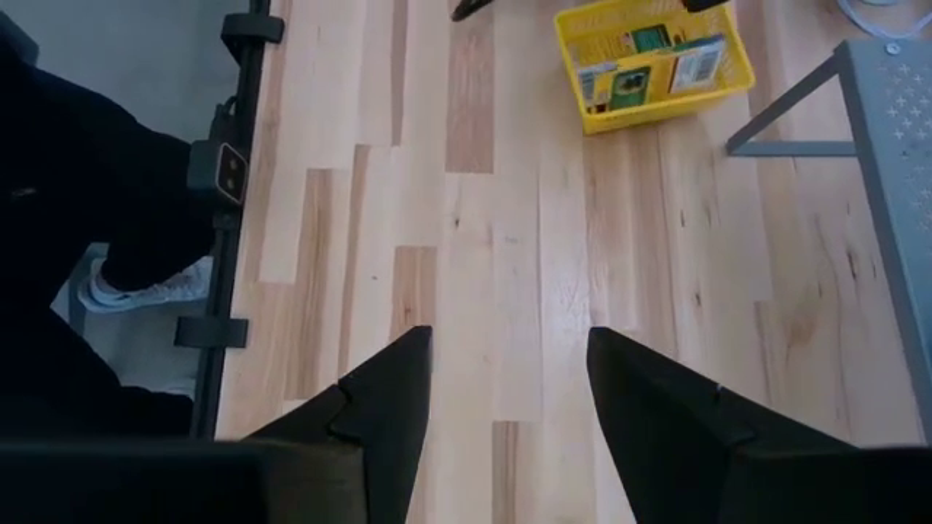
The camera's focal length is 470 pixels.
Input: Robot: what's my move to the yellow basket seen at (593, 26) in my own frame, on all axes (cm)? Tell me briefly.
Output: That's 11.1 cm to the right, 11.2 cm up and 41.3 cm forward.
